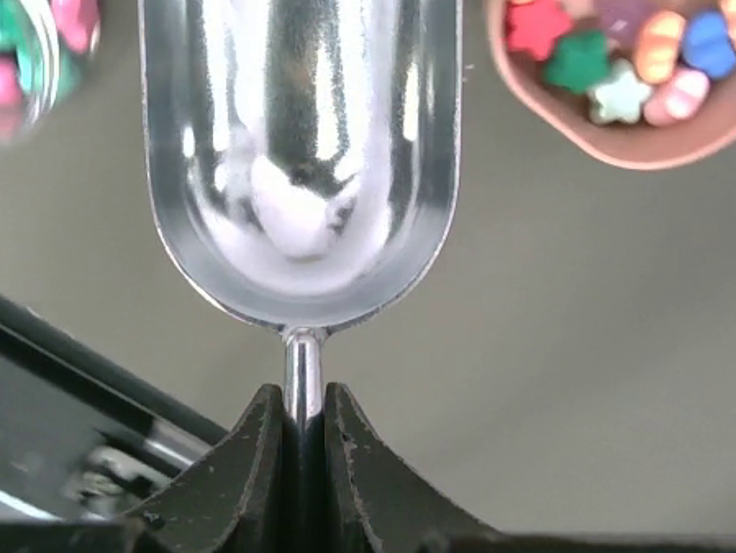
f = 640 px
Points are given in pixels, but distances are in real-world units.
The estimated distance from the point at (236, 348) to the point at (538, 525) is 9.2in.
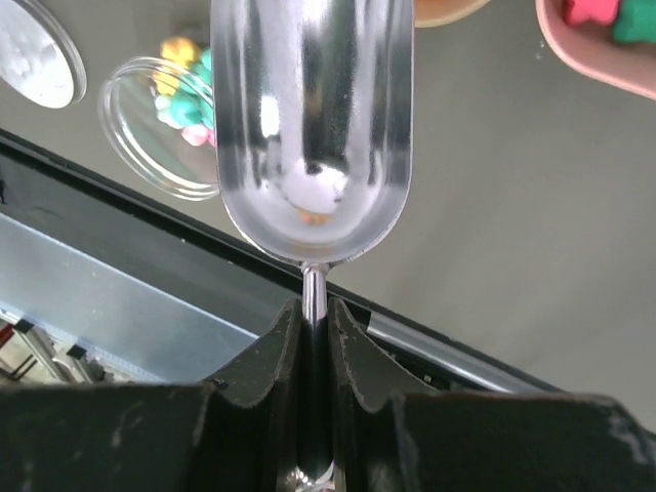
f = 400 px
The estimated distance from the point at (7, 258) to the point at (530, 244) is 27.8in.
